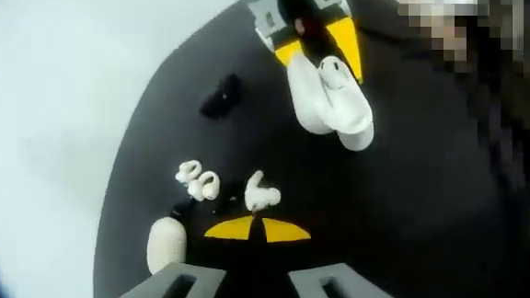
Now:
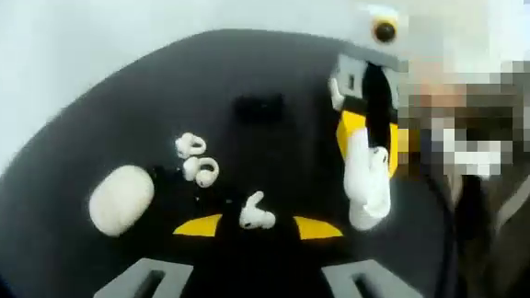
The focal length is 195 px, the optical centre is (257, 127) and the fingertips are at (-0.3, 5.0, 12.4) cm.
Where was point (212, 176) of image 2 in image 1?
[213, 185]
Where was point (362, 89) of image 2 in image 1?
[282, 18]
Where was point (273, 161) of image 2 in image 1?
[254, 136]
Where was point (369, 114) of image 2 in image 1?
[299, 35]
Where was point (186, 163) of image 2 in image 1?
[189, 189]
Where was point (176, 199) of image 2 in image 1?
[201, 220]
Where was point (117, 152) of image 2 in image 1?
[145, 217]
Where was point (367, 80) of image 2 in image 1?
[283, 5]
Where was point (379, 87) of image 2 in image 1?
[299, 2]
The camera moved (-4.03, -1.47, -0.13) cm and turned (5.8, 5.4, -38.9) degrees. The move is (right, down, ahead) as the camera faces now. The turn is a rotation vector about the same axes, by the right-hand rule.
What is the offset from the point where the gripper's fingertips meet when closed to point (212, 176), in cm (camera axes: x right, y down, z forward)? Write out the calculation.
In image 1: (213, 185)
Lens distortion: small
Corrected for the turn = (213, 185) rotated by (-5.8, -5.4, 38.9) degrees = (158, 158)
Disparity in x = 158 - 212 = -54 px
Pixels from centre = 158 - 257 = -99 px
Depth = (focal length * move right - pixels from centre * move ahead) / disparity = (195 * (-4.03) - (-99) * (-0.13)) / (-54) = (-785.85 - 12.87) / (-54) = -798.72 / (-54) = 14.8 cm
Right of the camera: about -3.6 cm
Down from the camera: about 3.8 cm
Offset = (right, down, depth) - fingertips = (-3.6, 3.8, 14.8) - (-0.3, 5.0, 12.4) = (-3.3, -1.2, 2.4) cm
Between the fingers? no
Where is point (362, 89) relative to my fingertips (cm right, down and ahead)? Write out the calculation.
In image 1: (282, 18)
Lens distortion: significant, but it mostly cancels in the depth
Corrected for the turn = (282, 18) rotated by (-5.8, -5.4, 38.9) degrees = (317, 74)
Disparity in x = 317 - 362 = -45 px
Pixels from centre = 317 - 257 = 60 px
Depth = (focal length * move right - pixels from centre * move ahead) / disparity = (195 * (-4.03) - 60 * (-0.13)) / (-45) = (-785.85 - (-7.8)) / (-45) = -778.05 / (-45) = 17.3 cm
Right of the camera: about 10.4 cm
Down from the camera: about -3.8 cm
Offset = (right, down, depth) - fingertips = (10.4, -3.8, 17.3) - (-0.3, 5.0, 12.4) = (10.7, -8.8, 4.9) cm
Between the fingers? no
